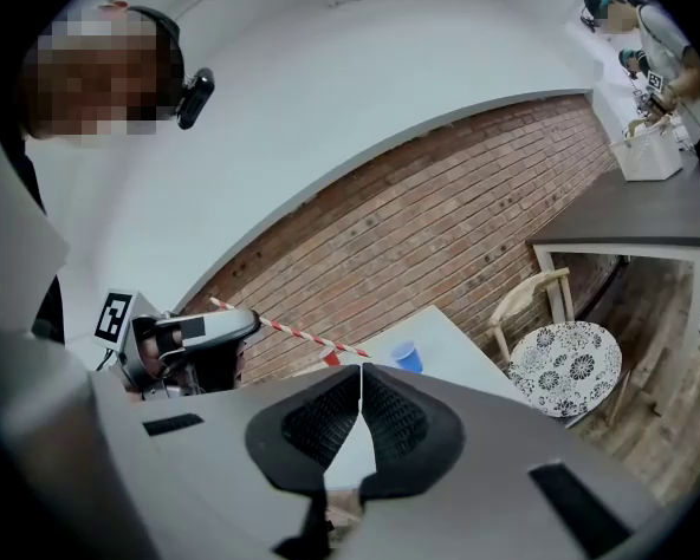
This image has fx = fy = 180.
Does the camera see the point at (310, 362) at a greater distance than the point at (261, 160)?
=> Yep.
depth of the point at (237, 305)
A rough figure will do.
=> 93 centimetres.
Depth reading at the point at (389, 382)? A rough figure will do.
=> 8 centimetres.
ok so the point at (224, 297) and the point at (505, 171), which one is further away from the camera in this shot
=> The point at (224, 297).
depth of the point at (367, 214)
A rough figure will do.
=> 77 centimetres.
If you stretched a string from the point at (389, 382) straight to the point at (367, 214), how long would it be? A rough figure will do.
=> 77 centimetres.
